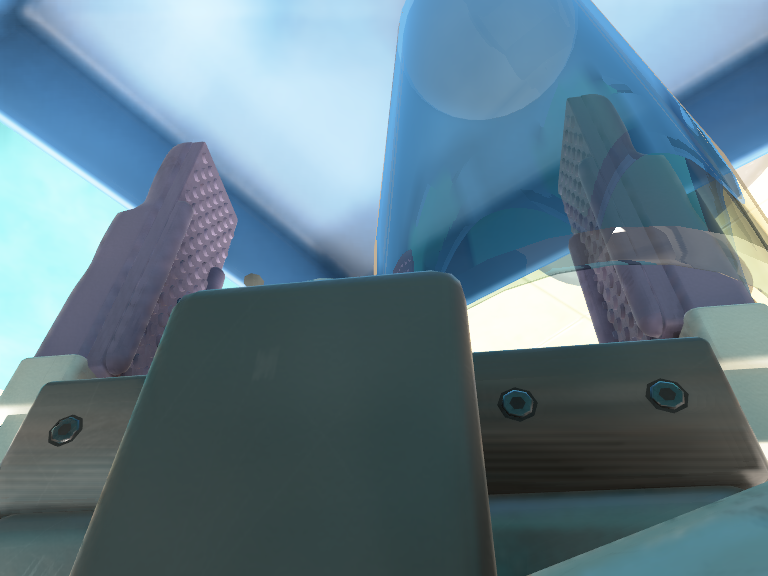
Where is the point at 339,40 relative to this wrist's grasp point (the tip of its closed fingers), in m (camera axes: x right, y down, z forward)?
(-0.018, -0.060, 0.058)

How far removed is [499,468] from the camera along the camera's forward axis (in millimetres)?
63

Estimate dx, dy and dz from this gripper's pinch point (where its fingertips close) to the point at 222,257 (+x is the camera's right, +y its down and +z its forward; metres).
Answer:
(-0.046, 0.026, 0.001)

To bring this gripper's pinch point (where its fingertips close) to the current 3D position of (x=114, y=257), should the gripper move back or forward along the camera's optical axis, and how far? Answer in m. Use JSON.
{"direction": "back", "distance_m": 0.037}

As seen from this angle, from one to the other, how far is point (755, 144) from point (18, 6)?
10.48 inches

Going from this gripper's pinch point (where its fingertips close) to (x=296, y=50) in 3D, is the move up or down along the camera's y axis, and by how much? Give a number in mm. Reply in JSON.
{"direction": "up", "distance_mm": 58}

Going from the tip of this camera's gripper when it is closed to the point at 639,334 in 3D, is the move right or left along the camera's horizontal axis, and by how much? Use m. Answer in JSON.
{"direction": "right", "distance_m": 0.045}

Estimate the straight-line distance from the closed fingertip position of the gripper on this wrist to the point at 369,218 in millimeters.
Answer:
120

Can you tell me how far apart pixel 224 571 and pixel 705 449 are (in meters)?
0.052

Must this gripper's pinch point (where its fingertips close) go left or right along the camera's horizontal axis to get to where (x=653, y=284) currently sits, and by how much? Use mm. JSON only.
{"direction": "right", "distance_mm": 44}

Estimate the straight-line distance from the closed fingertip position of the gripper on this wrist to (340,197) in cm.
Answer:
11.3

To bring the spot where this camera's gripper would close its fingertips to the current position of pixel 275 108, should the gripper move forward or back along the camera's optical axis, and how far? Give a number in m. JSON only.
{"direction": "forward", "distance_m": 0.079}

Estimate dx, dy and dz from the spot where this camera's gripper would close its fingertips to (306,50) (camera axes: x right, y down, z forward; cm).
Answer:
(-3.1, -5.8, 6.1)

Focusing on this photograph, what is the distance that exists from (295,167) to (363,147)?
3.3cm

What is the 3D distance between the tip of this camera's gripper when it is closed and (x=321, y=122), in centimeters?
9.5

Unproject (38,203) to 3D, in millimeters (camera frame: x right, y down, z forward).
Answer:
(-174, -42, 278)

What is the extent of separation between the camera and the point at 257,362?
5.1cm

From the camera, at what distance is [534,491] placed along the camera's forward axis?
6.3cm

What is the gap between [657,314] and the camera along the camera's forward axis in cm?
8.9

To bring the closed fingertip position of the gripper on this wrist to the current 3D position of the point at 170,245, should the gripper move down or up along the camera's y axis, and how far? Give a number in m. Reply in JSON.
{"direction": "down", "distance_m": 0.025}
